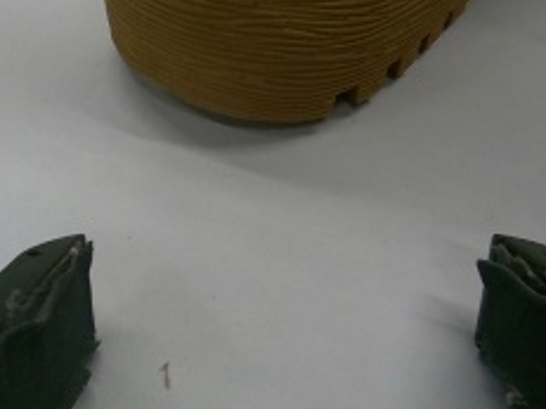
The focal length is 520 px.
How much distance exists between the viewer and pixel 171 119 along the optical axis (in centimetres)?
14.3

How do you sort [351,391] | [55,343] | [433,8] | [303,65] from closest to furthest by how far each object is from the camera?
[55,343]
[351,391]
[303,65]
[433,8]

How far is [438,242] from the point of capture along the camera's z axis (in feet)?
0.398

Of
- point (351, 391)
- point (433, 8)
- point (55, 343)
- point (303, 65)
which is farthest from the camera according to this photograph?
point (433, 8)

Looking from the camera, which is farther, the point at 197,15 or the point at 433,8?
the point at 433,8

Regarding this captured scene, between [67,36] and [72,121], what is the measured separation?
4.2 cm

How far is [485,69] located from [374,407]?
113 millimetres

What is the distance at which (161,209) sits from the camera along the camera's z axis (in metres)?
0.123

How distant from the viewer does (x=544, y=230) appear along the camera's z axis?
12.5 cm

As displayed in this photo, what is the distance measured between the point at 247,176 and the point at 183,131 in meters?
0.024

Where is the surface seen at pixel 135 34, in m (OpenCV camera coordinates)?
(-0.035, -0.043, 0.130)

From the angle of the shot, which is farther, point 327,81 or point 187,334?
point 327,81

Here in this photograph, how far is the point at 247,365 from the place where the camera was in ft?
0.327

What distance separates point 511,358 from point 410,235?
0.045 metres

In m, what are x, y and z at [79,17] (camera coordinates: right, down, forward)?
(-0.066, -0.063, 0.173)

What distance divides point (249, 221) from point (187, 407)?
0.046m

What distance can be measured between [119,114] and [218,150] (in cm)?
3.2

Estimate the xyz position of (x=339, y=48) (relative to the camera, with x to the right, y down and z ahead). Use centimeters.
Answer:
(1.5, -3.6, 12.4)

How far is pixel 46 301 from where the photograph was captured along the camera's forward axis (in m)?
0.069

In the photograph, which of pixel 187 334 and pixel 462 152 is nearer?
pixel 187 334

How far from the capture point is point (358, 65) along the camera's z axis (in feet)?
0.431

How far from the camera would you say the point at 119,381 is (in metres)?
0.096

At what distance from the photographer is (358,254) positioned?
0.118 metres
